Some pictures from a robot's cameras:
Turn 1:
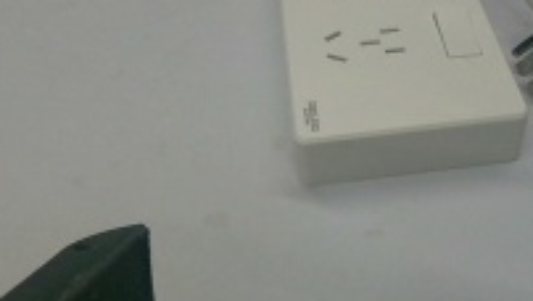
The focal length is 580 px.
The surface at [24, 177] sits 24.5 centimetres from the camera.
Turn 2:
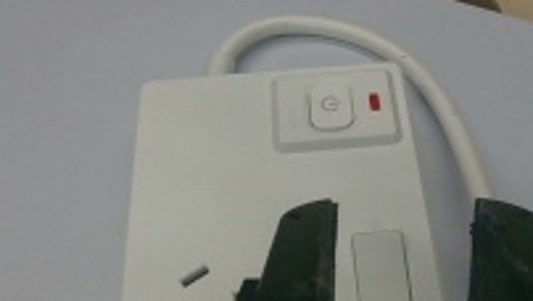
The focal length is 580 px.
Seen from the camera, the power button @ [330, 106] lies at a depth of 17.7 centimetres.
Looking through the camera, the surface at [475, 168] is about 17.2 centimetres away.
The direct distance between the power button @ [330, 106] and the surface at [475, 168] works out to 4.9 centimetres.
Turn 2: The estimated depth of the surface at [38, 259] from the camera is 19.3 centimetres.
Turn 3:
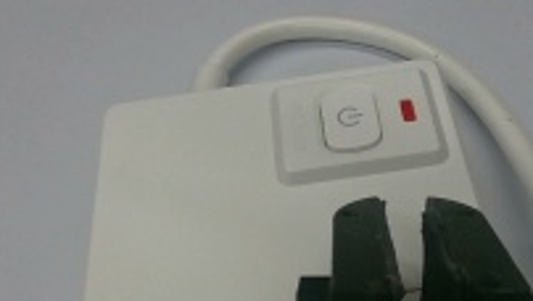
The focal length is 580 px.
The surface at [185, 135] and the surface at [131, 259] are 3.3 centimetres apart.
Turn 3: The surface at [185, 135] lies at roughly 14.3 centimetres from the camera.
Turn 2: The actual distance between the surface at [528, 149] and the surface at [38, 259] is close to 16.8 centimetres.
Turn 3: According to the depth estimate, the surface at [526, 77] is 16.5 centimetres from the camera.
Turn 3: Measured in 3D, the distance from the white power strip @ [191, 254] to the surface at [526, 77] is 11.1 centimetres.
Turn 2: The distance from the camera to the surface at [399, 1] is 23.6 centimetres.
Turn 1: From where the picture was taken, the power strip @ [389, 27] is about 23.9 centimetres away.
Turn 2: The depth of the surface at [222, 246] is 15.9 centimetres.
